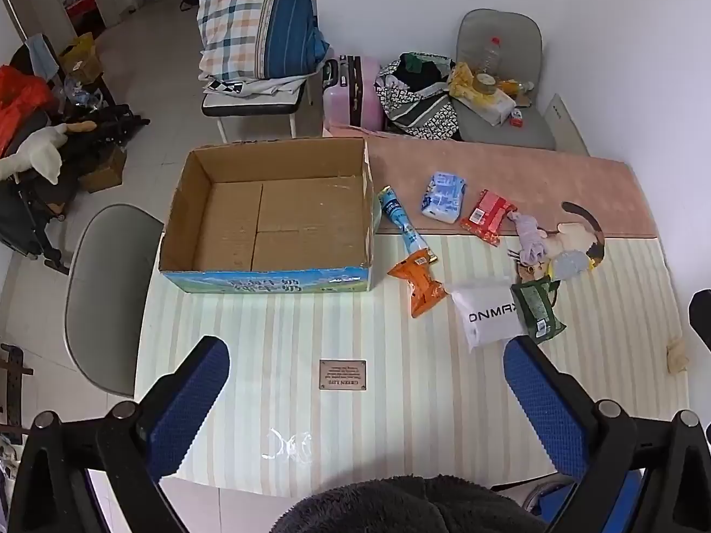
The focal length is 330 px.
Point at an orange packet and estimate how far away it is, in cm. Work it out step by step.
Pixel: (428, 291)
Edge pixels: (406, 259), (432, 306)
Size in the image = sqrt((432 - 406)^2 + (306 - 259)^2) = 54 px
Actual size ≈ 9.3 cm
Distance = focal length * actual size / size in the image = 330 * 9.3 / 54 = 56.8 cm
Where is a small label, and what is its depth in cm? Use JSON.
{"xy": [334, 374], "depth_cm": 50.2}
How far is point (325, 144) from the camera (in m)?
0.586
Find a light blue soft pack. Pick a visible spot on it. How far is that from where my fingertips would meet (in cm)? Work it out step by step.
Where the fingertips would meet: at (364, 326), depth ≈ 13.1 cm
Light blue soft pack: at (443, 198), depth ≈ 63.3 cm
Ahead = object depth - fingertip depth = 63.3 - 13.1 = 50.2 cm
Right of the fingertips ≈ 15.4 cm
Down from the fingertips ≈ -11.6 cm
Straight-line distance = sqrt(ahead^2 + right^2 + down^2) = sqrt(50.2^2 + 15.4^2 + (-11.6)^2) = 53.8 cm
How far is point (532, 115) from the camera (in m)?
1.223
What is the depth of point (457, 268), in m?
0.593
